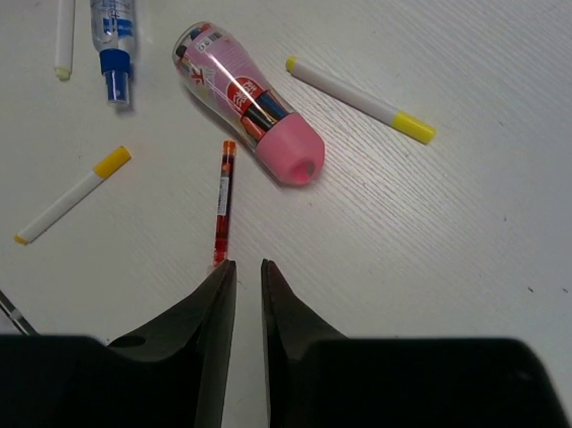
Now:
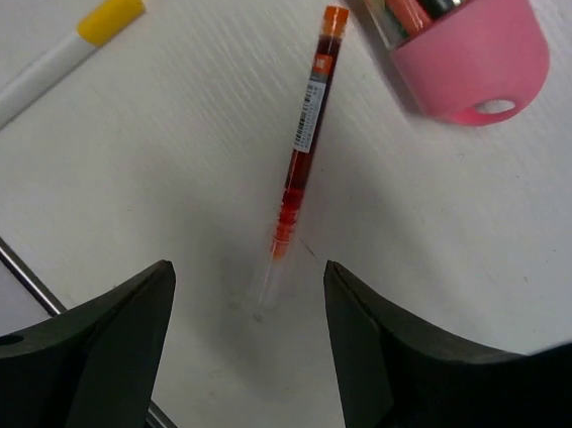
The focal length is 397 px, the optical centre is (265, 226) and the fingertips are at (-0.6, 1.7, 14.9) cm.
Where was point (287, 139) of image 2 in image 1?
[214, 212]
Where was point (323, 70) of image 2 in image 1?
[226, 170]
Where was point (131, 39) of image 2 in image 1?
[123, 173]
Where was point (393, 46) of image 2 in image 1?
[255, 149]
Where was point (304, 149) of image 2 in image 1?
[223, 214]
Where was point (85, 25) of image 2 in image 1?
[97, 167]
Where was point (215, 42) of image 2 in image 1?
[170, 168]
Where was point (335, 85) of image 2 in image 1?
[235, 179]
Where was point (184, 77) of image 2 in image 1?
[153, 188]
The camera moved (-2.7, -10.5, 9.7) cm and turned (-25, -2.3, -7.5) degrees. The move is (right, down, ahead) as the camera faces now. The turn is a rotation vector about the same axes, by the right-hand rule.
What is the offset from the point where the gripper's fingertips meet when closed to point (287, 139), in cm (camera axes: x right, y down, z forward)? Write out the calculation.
In image 1: (214, 212)
Lens distortion: small
Without the rotation = (214, 212) rotated by (25, 2.3, 7.5) degrees = (240, 18)
Parallax in y = 18 - 139 = -121 px
Pixels from centre = 18 - 226 = -208 px
Depth = (focal length * move down - pixels from centre * move ahead) / parallax = (397 * (-10.5) - (-208) * 9.7) / (-121) = (-4168.5 - (-2017.6)) / (-121) = -2150.9 / (-121) = 17.8 cm
Right of the camera = (x - centre x) * depth / focal length = (287 - 265) * 17.8 / 397 = 1.0 cm
Down from the camera = (y - centre y) * depth / focal length = (139 - 226) * 17.8 / 397 = -3.9 cm
From the fingertips = (right, down, depth) - fingertips = (1.0, -3.9, 17.8) - (-0.6, 1.7, 14.9) = (1.6, -5.6, 2.9) cm
Between the fingers? no
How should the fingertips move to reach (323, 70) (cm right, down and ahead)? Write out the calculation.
In image 1: (226, 170)
Lens distortion: small
Without the rotation = (226, 170) rotated by (25, 2.3, 7.5) degrees = (258, -36)
Parallax in y = -36 - 70 = -106 px
Pixels from centre = -36 - 226 = -262 px
Depth = (focal length * move down - pixels from centre * move ahead) / parallax = (397 * (-10.5) - (-262) * 9.7) / (-106) = (-4168.5 - (-2541.4)) / (-106) = -1627.1 / (-106) = 15.3 cm
Right of the camera = (x - centre x) * depth / focal length = (323 - 265) * 15.3 / 397 = 2.2 cm
Down from the camera = (y - centre y) * depth / focal length = (70 - 226) * 15.3 / 397 = -6.0 cm
From the fingertips = (right, down, depth) - fingertips = (2.2, -6.0, 15.3) - (-0.6, 1.7, 14.9) = (2.8, -7.7, 0.4) cm
Between the fingers? no
